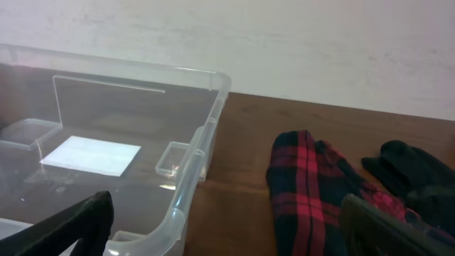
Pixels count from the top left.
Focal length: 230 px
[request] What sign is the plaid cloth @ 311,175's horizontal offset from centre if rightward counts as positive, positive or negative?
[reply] positive
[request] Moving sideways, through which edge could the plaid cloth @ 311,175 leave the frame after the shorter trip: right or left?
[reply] right
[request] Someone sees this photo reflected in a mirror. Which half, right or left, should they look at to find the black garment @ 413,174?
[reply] left
